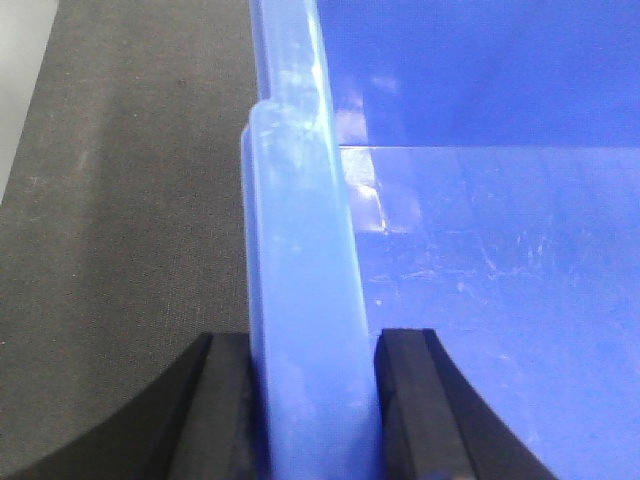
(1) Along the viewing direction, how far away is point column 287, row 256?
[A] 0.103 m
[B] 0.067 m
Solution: A
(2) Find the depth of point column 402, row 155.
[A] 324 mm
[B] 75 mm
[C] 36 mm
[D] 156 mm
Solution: A
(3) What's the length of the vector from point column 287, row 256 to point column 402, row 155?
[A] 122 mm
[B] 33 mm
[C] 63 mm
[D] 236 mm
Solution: D
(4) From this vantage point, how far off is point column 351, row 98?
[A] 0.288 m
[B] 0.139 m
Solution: A
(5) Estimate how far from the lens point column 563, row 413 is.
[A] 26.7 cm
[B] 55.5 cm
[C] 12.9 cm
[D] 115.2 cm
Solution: A
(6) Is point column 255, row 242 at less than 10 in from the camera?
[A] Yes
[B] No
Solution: A
